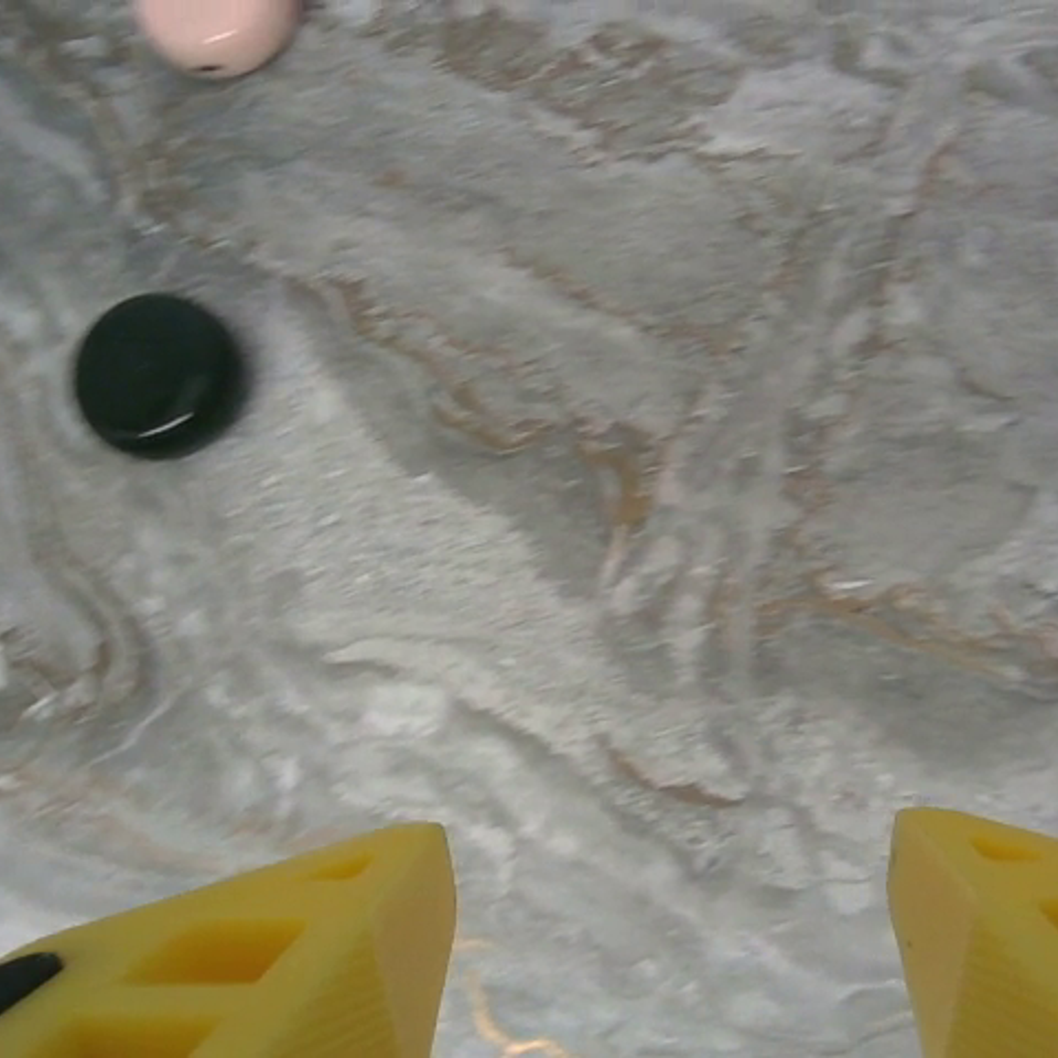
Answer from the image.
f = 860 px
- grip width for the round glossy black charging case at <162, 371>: 4.8 cm
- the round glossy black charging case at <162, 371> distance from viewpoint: 24.1 cm
